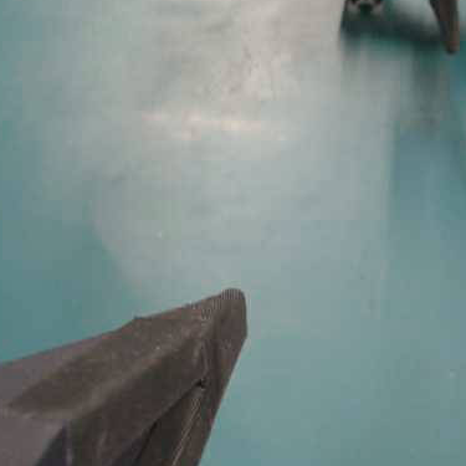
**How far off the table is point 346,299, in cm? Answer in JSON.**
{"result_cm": 0.0}

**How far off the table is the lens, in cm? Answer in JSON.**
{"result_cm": 26.4}

